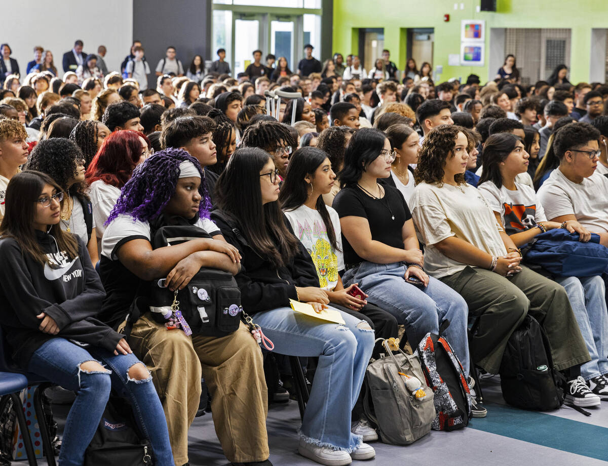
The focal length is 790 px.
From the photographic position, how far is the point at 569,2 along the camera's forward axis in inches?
754

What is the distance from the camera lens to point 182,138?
413cm

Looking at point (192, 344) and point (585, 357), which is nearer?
point (192, 344)

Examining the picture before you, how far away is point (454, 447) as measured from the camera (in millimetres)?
3533

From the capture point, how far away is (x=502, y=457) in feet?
11.2

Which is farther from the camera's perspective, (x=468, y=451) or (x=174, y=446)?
(x=468, y=451)

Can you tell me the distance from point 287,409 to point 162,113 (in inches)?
110

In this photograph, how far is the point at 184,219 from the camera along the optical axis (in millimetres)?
3199

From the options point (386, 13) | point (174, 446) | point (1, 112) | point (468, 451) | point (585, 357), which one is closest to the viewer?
point (174, 446)

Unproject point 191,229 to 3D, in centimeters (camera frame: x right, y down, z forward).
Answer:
(-44, -1, 312)

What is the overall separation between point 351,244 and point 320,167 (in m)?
0.46

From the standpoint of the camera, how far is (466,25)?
68.5ft

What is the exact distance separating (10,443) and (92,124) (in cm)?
208

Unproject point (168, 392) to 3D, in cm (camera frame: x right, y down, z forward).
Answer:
(-50, 59, 290)

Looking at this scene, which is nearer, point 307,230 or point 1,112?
point 307,230

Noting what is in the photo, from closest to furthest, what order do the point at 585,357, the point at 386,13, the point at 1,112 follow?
the point at 585,357 < the point at 1,112 < the point at 386,13

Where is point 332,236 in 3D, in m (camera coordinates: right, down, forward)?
(0.14, 0.02, 3.91)

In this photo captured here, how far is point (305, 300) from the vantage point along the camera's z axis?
345 cm

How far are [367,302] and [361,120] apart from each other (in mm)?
4317

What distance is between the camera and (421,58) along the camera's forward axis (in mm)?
22484

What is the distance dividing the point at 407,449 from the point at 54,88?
8.97 metres

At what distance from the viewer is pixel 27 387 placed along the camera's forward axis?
2924 mm

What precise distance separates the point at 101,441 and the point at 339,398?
99 cm
